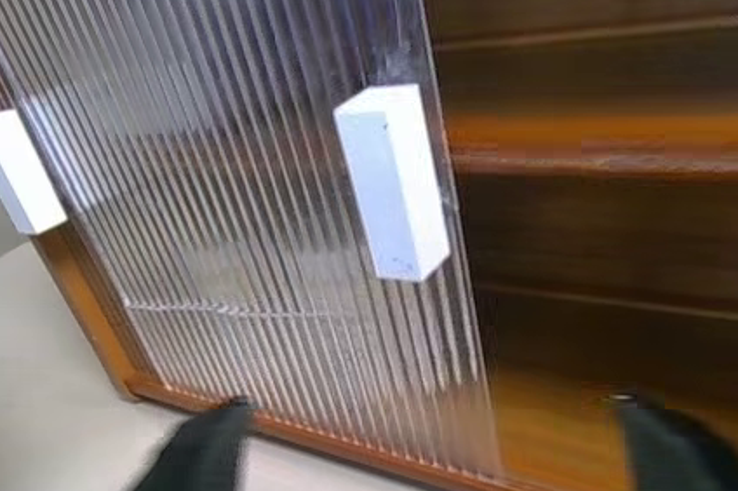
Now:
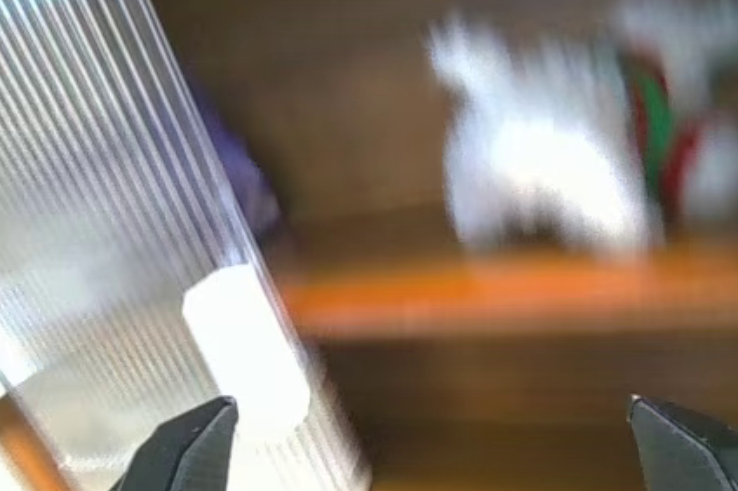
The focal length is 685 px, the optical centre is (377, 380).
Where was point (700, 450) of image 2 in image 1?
on the gripper
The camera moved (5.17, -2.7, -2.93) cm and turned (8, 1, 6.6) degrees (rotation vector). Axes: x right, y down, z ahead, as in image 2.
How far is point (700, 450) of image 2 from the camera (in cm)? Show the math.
In image 1: it moves with the camera, so can't triangulate
Depth: about 9.0 cm
